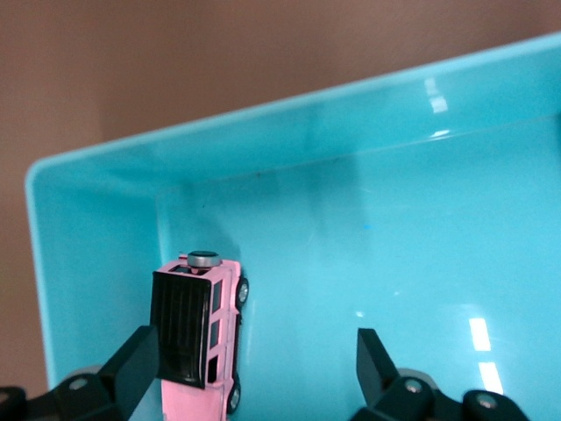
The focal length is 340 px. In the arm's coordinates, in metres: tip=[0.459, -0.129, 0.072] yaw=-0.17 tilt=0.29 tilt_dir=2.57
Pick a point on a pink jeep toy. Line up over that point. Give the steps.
Pink jeep toy: at (200, 338)
Where the gripper would land: (294, 297)
Offset right in the image ~ -0.045 m
Offset up in the image ~ -0.015 m
Image right, in the arm's axes = (cos(yaw), sin(yaw)) = (cos(-0.17), sin(-0.17)) = (0.986, -0.169)
Image up, in the arm's axes = (-sin(yaw), cos(yaw)) = (0.169, 0.986)
Move = offset right * image right + offset up * image up = -0.045 * (0.986, -0.169) + (-0.015) * (0.169, 0.986) = (-0.047, -0.007) m
Target = tip + move = (0.459, -0.129) + (-0.047, -0.007) = (0.412, -0.136) m
Distance to move = sqrt((-0.047)**2 + (-0.007)**2) = 0.048 m
Lined up to begin with (within 0.02 m)? 0.048 >= 0.02, so no
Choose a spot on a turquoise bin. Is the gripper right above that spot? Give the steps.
Turquoise bin: at (96, 158)
Where the gripper would land: (294, 297)
Offset right in the image ~ -0.096 m
Offset up in the image ~ 0.091 m
Image right, in the arm's axes = (cos(yaw), sin(yaw)) = (cos(-0.17), sin(-0.17)) = (0.986, -0.169)
Image up, in the arm's axes = (-sin(yaw), cos(yaw)) = (0.169, 0.986)
Move = offset right * image right + offset up * image up = -0.096 * (0.986, -0.169) + 0.091 * (0.169, 0.986) = (-0.079, 0.106) m
Target = tip + move = (0.459, -0.129) + (-0.079, 0.106) = (0.380, -0.023) m
Distance to move = sqrt((-0.079)**2 + 0.106**2) = 0.132 m
Lined up (within 0.02 m)? 0.132 >= 0.02, so no
